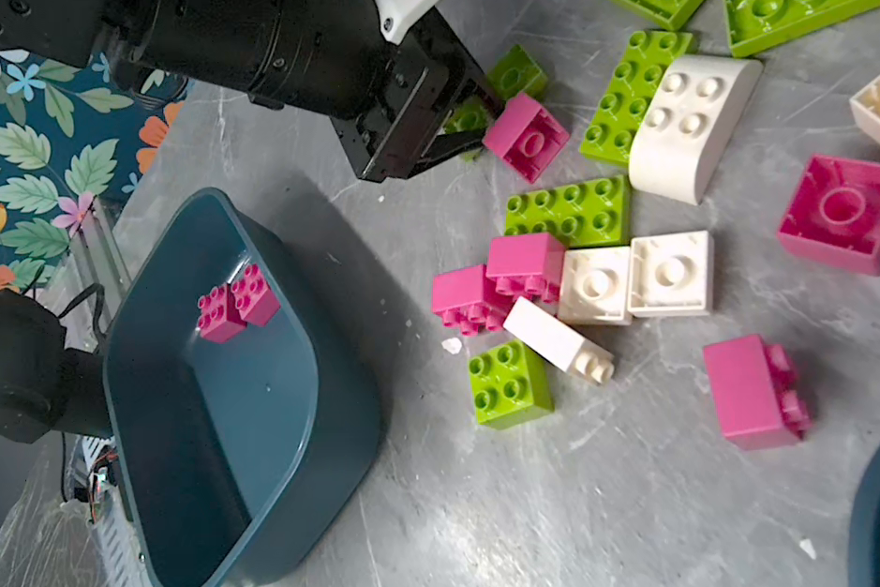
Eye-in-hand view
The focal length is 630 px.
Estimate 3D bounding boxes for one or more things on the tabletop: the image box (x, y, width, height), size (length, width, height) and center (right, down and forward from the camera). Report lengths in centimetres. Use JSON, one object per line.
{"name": "white toy brick", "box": [504, 297, 110, 88], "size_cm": [4.2, 1.6, 3.1], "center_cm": [5.6, 2.2, 29.0]}
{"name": "white toy brick", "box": [629, 55, 134, 149], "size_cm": [6.0, 3.2, 2.2], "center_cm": [11.0, -6.8, 28.9]}

